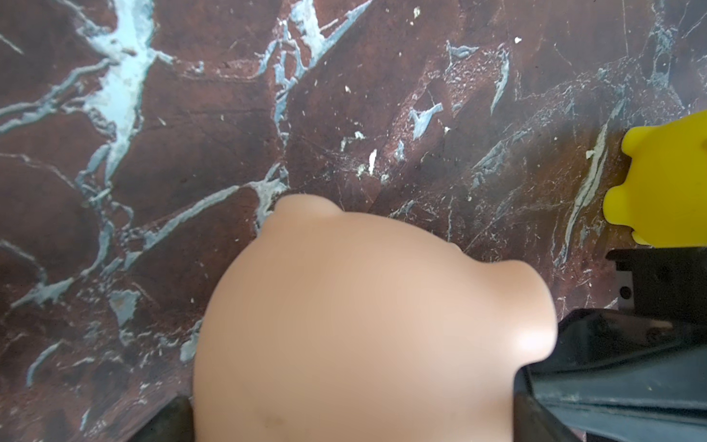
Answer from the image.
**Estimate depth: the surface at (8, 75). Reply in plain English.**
The distance between the lens and the surface at (8, 75) is 111mm.

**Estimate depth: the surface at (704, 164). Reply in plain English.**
The distance between the lens and the surface at (704, 164) is 197mm.

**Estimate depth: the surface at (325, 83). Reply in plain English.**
The distance between the lens and the surface at (325, 83) is 157mm.

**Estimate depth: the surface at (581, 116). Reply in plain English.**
The distance between the lens and the surface at (581, 116) is 236mm.

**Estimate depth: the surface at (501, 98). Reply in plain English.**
The distance between the lens and the surface at (501, 98) is 203mm.

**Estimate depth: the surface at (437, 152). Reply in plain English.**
The distance between the lens and the surface at (437, 152) is 188mm.

